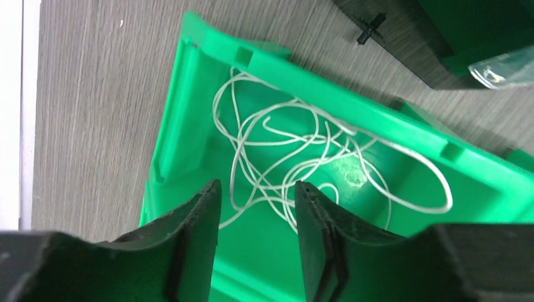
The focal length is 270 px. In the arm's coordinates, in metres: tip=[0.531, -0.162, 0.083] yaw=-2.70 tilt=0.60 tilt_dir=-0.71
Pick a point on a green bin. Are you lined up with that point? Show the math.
Green bin: pixel (173, 107)
Where the gripper would land if lowered straight down: (282, 153)
Error right in the image ≈ -0.061 m
Error up in the image ≈ 0.037 m
Image right, in the arm's axes = (cos(yaw), sin(yaw)) = (cos(-2.70), sin(-2.70)) = (-0.904, -0.427)
Image up, in the arm's axes = (-sin(yaw), cos(yaw)) = (0.427, -0.904)
Move = error right × image right + error up × image up = -0.061 × (-0.904, -0.427) + 0.037 × (0.427, -0.904) = (0.071, -0.007) m
New position = tip + move = (0.531, -0.162) + (0.071, -0.007) = (0.602, -0.169) m
Length of the move = √(0.071² + (-0.007)²) = 0.071 m
Lined up (within 0.02 m)? 0.071 ≥ 0.02, so no
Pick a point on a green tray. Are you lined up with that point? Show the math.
Green tray: pixel (353, 100)
Where the gripper would land if lowered straight down: (282, 153)
Error right in the image ≈ 0.043 m
Error up in the image ≈ 0.049 m
Image right, in the arm's axes = (cos(yaw), sin(yaw)) = (cos(-2.70), sin(-2.70)) = (-0.904, -0.427)
Image up, in the arm's axes = (-sin(yaw), cos(yaw)) = (0.427, -0.904)
Move = error right × image right + error up × image up = 0.043 × (-0.904, -0.427) + 0.049 × (0.427, -0.904) = (-0.018, -0.063) m
New position = tip + move = (0.531, -0.162) + (-0.018, -0.063) = (0.513, -0.225) m
Length of the move = √((-0.018)² + (-0.063)²) = 0.066 m
Lined up (within 0.02 m)? 0.066 ≥ 0.02, so no
